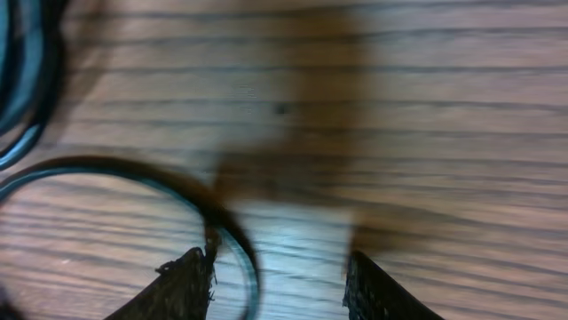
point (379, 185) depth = 8.9 centimeters
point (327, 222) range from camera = 9.5 centimeters
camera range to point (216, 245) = 10.2 centimeters
